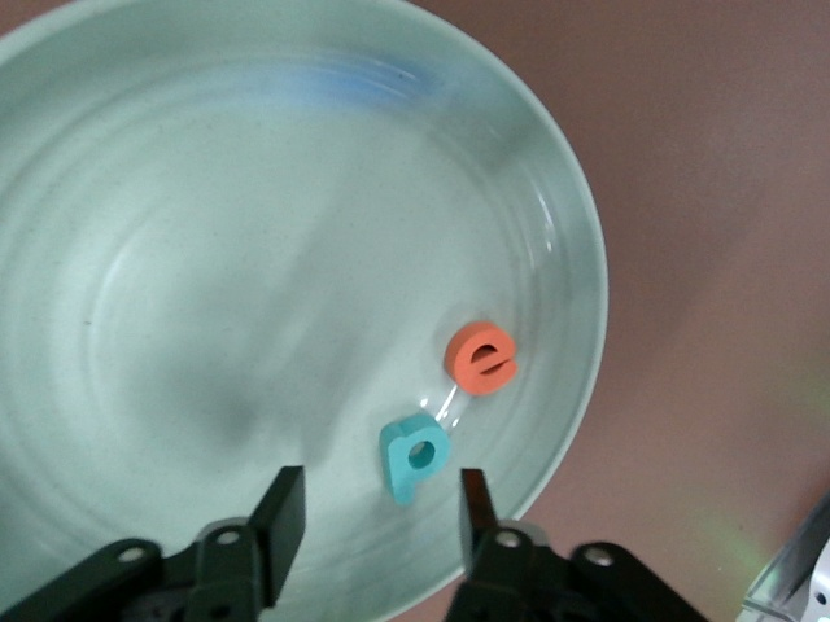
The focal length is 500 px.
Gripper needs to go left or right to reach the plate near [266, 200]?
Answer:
left
